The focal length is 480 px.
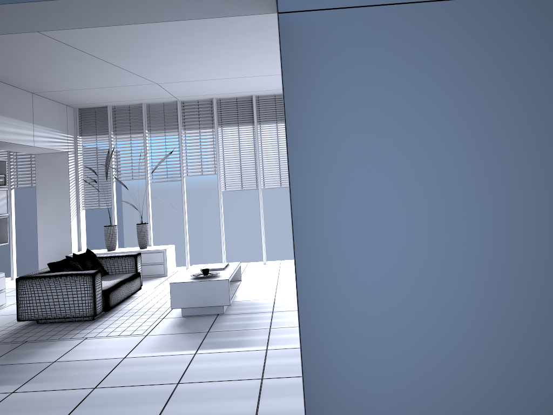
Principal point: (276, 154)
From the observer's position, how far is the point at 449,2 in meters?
2.38

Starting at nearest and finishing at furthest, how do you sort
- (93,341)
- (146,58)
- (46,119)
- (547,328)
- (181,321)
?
(547,328) < (93,341) < (181,321) < (146,58) < (46,119)

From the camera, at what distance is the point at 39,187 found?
27.5ft

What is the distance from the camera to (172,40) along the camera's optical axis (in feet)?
17.4

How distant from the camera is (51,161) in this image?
8.42 m

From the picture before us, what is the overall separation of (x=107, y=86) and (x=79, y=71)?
37.8 inches

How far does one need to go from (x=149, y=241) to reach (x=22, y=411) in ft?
17.9

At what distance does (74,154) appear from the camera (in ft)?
28.4

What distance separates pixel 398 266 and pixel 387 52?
1.05m

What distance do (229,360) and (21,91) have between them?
537 cm

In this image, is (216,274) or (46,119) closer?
(216,274)

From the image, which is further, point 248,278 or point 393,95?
point 248,278

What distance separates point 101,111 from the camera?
8.83 metres

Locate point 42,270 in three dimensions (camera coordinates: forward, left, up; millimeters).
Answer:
(5639, 2767, -1373)

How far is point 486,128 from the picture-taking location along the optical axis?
2330 mm

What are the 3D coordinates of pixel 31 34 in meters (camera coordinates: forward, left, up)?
(4.83, 2.49, 1.21)

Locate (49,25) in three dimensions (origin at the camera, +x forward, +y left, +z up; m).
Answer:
(2.37, 1.13, 0.64)

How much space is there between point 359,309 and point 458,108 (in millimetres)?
1090

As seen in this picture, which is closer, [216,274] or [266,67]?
[216,274]

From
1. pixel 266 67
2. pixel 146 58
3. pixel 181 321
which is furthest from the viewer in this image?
pixel 266 67

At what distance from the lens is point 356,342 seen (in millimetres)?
2281

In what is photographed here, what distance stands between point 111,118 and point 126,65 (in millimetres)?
2827

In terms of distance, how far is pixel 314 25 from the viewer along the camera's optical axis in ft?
7.85
